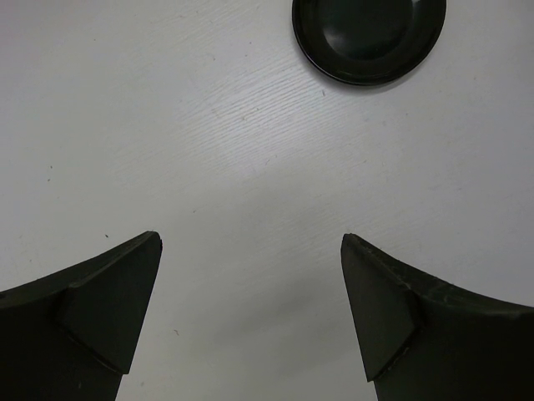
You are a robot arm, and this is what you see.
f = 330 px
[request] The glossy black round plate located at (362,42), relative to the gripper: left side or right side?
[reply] right
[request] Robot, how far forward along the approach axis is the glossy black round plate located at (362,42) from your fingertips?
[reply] 25.9 centimetres
